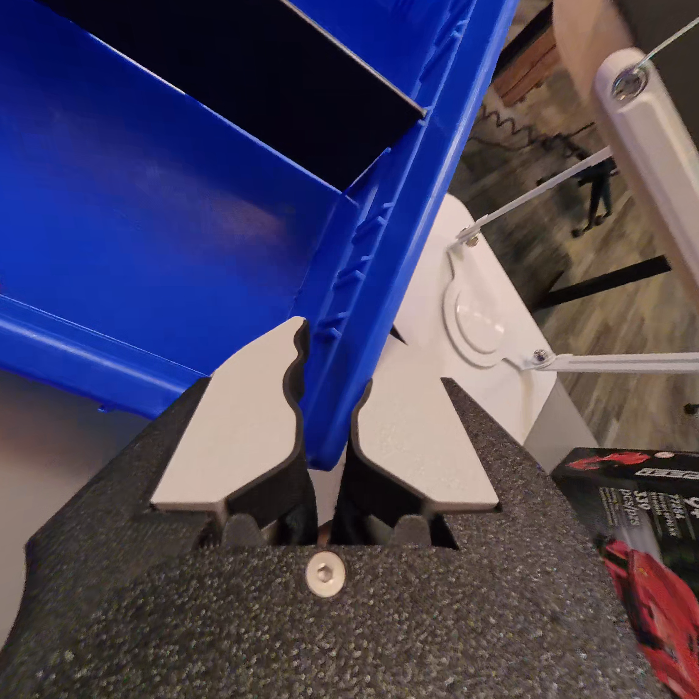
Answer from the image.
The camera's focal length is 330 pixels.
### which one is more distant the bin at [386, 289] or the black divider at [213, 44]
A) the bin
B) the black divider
B

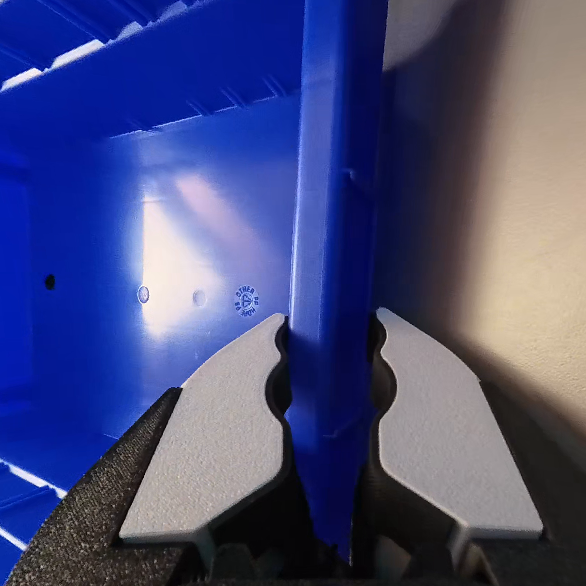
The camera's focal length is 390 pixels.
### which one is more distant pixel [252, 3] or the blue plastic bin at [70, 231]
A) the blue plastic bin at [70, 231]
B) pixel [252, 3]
A

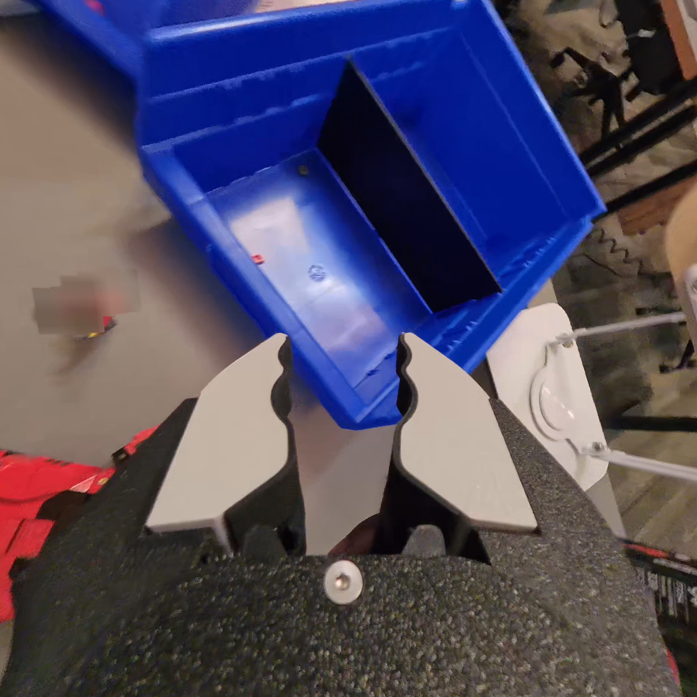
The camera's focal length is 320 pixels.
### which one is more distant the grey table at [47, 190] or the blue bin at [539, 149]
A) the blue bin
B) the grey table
A

